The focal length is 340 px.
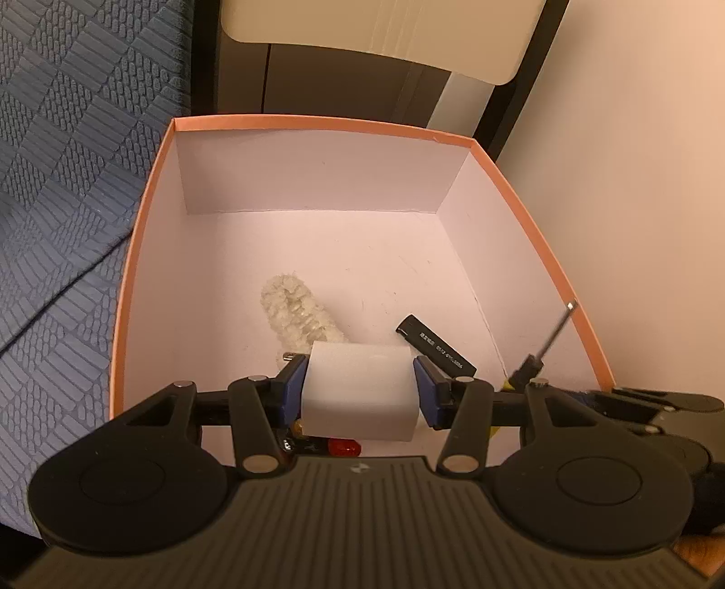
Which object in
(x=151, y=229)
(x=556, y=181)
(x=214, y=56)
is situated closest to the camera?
(x=151, y=229)

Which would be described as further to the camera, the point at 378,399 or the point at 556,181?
the point at 556,181

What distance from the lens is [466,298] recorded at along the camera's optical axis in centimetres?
37.2

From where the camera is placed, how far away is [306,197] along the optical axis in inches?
14.35

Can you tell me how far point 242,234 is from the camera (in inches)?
13.36

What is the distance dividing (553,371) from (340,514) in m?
0.283

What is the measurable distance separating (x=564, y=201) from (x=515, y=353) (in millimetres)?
221

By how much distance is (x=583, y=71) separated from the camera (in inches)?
11.86

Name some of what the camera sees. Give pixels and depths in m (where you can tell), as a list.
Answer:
- pink-rimmed box (317, 122): 0.290 m
- black stick (434, 346): 0.313 m
- white fluffy roll (298, 312): 0.258 m
- white plug adapter (359, 394): 0.130 m
- wall (635, 181): 0.280 m
- blue fabric seat (58, 181)

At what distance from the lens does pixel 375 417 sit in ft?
0.427

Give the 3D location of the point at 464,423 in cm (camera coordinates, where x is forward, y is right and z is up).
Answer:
(7.6, 2.5, -3.4)

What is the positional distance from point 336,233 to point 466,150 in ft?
0.575

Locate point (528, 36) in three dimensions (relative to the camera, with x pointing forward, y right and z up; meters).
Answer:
(0.260, 0.178, 0.266)

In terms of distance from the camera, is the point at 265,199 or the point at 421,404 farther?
the point at 265,199

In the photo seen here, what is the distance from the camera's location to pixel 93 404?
0.678 ft

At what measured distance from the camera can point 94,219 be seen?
30.5 cm

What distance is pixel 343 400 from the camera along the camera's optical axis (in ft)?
0.423

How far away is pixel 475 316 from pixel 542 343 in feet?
0.306
